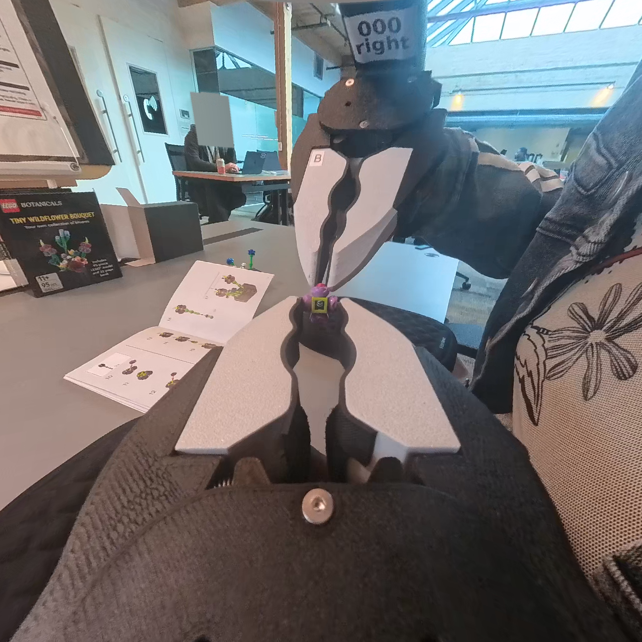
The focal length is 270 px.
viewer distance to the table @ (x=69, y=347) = 28.4 centimetres
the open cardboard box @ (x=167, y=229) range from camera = 52.4 centimetres
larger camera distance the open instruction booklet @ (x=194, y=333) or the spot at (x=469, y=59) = The spot at (x=469, y=59)
